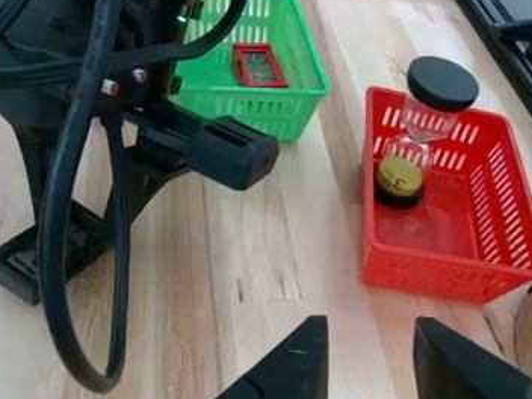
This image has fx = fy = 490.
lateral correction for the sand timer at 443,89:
Right.
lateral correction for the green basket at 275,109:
Left.
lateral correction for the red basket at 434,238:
Right.
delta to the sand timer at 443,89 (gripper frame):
6.1 cm to the right, then 4.4 cm up, then 22.0 cm forward.
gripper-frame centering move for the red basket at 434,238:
6.9 cm to the right, then 6.1 cm down.
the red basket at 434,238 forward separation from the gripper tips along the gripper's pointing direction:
24.8 cm.
